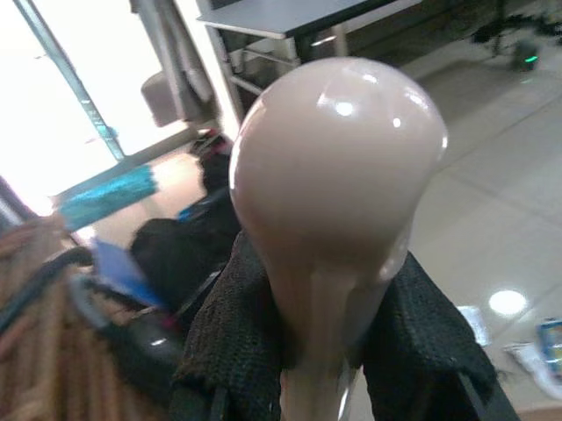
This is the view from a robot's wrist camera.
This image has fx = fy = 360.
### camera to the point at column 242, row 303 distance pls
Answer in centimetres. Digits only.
6

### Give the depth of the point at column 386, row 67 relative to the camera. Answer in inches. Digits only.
3

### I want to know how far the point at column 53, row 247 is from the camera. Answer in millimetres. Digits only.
839

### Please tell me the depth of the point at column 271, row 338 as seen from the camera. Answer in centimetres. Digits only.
6

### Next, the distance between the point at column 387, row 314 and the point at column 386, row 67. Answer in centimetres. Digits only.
5

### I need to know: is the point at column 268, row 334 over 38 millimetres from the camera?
yes

